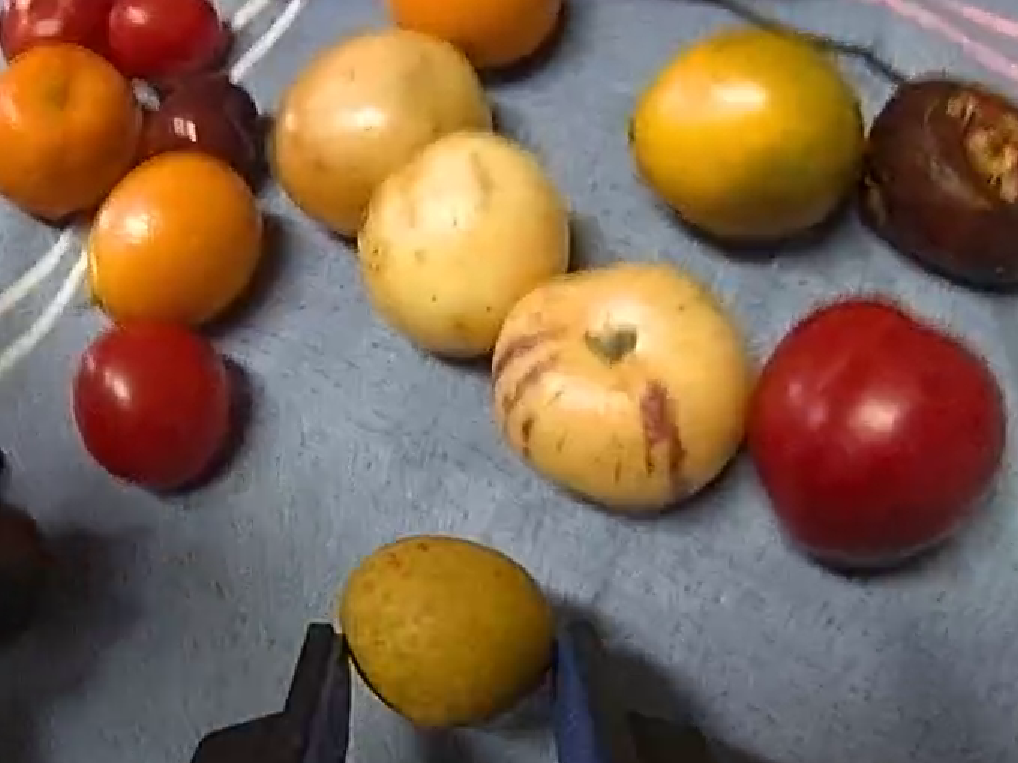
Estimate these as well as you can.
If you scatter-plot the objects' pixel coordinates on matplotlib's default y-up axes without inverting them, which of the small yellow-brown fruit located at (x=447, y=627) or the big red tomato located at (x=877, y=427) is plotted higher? The small yellow-brown fruit
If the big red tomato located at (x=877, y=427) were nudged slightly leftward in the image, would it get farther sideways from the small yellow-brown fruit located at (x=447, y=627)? No
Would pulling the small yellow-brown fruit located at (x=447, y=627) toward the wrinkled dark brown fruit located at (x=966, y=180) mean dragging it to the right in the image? Yes
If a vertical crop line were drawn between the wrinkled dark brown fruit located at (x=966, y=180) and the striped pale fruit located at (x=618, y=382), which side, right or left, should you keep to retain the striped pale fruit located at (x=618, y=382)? Left
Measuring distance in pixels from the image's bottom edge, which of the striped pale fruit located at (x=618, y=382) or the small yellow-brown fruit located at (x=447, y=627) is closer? The small yellow-brown fruit
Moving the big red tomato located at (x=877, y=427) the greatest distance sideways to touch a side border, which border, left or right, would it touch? Left
